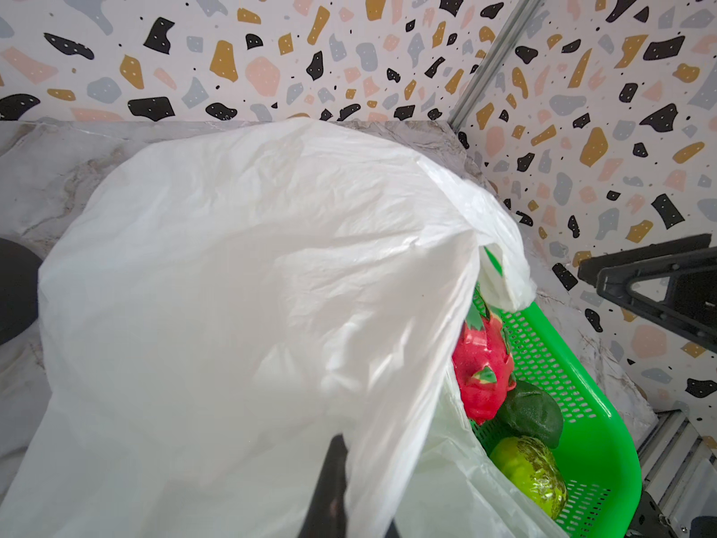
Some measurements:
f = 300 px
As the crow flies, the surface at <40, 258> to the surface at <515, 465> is 53.9 cm.
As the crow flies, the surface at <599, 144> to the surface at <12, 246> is 85.2 cm.
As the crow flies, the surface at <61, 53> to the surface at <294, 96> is 30.7 cm.
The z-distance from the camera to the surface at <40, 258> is 30.7 cm.
